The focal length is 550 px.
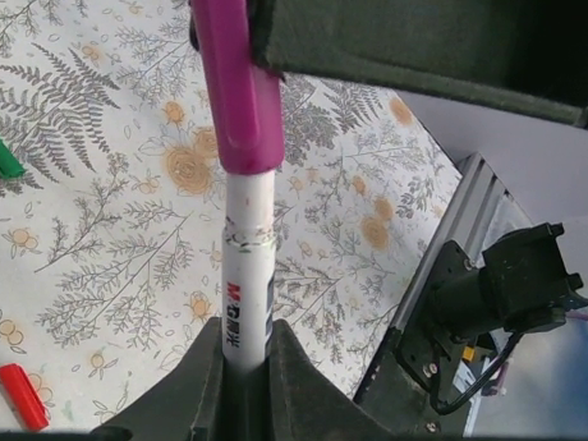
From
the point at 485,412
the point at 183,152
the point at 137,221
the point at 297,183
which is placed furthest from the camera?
the point at 485,412

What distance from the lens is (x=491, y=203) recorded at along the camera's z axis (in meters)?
0.79

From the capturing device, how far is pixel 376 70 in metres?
0.09

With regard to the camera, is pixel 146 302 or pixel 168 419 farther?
pixel 146 302

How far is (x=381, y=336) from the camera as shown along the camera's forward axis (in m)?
0.52

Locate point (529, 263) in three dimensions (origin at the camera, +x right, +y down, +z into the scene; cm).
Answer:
(20.6, 3.9, 49.4)

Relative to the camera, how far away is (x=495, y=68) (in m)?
0.11

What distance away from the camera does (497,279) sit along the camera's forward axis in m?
0.51

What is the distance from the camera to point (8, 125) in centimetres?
36.9

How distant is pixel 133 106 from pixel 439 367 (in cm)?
37.5

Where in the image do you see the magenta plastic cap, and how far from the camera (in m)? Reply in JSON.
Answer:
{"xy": [234, 59], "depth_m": 0.079}

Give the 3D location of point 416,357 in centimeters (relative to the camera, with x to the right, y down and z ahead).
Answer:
(11.6, 13.2, 52.9)

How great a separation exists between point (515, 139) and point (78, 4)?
596mm

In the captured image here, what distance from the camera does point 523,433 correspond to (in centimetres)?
61.5

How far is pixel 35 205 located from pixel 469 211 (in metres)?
0.55

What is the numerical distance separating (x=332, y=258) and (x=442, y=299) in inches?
5.14

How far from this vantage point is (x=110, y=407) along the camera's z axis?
1.088 ft

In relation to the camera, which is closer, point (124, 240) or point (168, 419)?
point (168, 419)
